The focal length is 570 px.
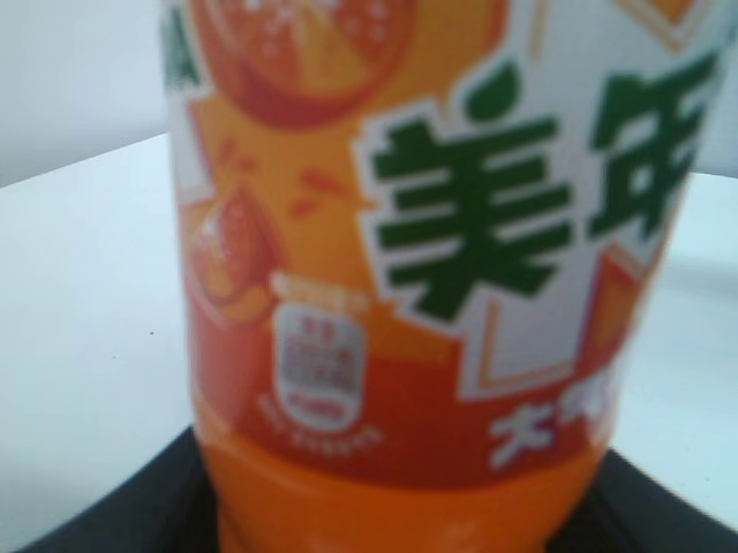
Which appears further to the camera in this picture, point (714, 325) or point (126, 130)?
point (126, 130)

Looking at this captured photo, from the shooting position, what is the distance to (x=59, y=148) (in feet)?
1.952

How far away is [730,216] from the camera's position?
1.672 feet

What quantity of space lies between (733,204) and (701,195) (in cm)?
2.9

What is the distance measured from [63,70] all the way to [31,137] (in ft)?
0.247

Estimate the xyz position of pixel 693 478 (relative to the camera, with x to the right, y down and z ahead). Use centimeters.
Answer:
(14.0, 9.5, 24.6)

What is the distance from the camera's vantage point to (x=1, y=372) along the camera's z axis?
0.915 feet

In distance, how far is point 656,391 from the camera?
0.296 metres

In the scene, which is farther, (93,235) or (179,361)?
(93,235)

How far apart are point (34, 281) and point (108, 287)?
0.047 m

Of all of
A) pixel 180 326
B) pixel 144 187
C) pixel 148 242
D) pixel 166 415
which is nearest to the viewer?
pixel 166 415

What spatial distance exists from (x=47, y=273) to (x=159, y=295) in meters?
0.078

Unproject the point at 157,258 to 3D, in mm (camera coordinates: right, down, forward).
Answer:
(-145, 1, 390)

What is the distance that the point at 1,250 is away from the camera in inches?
15.27

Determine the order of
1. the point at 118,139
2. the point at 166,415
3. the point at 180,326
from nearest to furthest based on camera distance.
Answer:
the point at 166,415 < the point at 180,326 < the point at 118,139

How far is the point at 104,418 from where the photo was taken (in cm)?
25.6

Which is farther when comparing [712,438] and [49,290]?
[49,290]

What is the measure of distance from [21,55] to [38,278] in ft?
0.940

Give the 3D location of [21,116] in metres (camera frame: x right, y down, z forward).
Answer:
(-0.332, -0.134, 0.546)

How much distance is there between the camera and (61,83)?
0.577m

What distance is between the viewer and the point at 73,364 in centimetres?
28.7

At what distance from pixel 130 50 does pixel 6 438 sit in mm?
514

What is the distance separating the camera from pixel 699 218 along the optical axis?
0.500 meters
